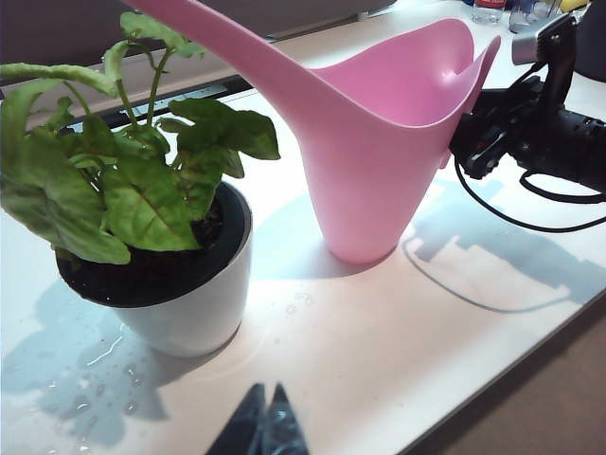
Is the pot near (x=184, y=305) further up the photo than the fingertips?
yes
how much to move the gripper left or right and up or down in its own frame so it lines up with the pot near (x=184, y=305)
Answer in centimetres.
7.9 cm to the left, 10.9 cm down
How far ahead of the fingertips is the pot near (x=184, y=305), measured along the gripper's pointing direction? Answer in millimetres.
166 mm
